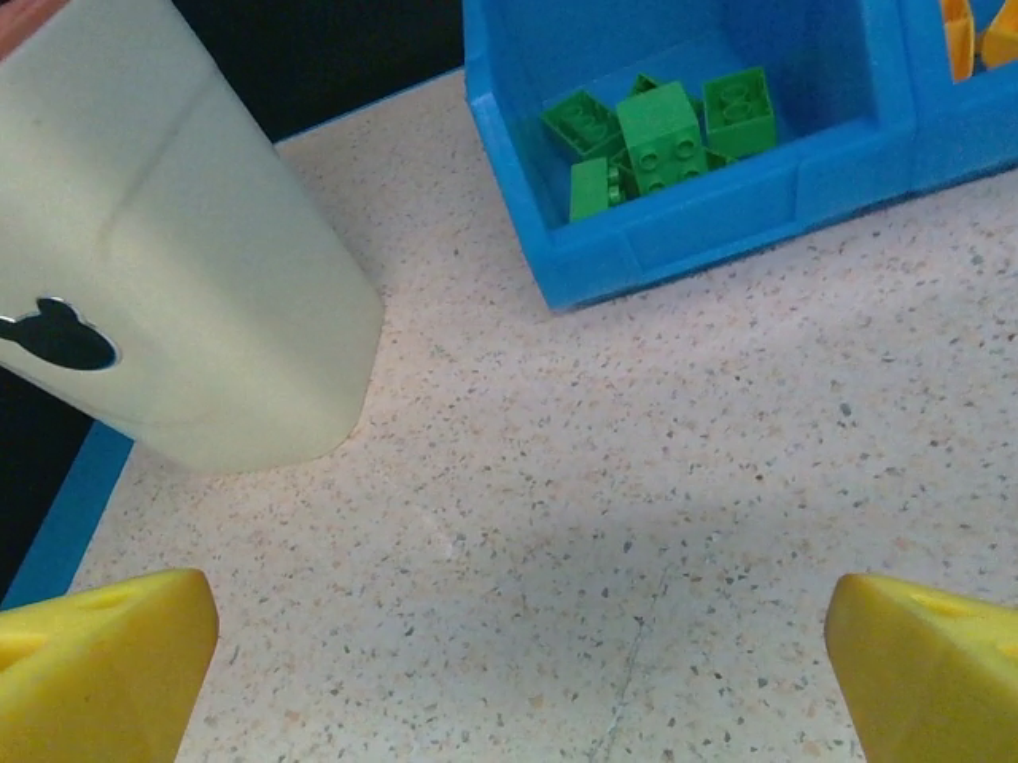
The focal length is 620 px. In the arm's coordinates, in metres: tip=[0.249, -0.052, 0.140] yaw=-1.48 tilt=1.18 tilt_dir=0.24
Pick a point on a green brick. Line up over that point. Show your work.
Green brick: pixel (659, 120)
Going straight down, the gripper lands at: (664, 746)
Offset right in the picture: about 0.042 m
Offset up in the picture: about 0.233 m
Picture right, in the arm's axes = (cos(yaw), sin(yaw)) = (cos(-1.48), sin(-1.48)) = (0.091, -0.996)
Picture up, in the arm's axes = (-sin(yaw), cos(yaw)) = (0.996, 0.091)
Move = offset right * picture right + offset up * picture up = 0.042 * (0.091, -0.996) + 0.233 * (0.996, 0.091) = (0.236, -0.021) m
New position = tip + move = (0.249, -0.052) + (0.236, -0.021) = (0.485, -0.073) m
Length of the move = sqrt(0.236^2 + (-0.021)^2) = 0.237 m
Lined up already (within 0.02 m)? 0.237 >= 0.02, so no
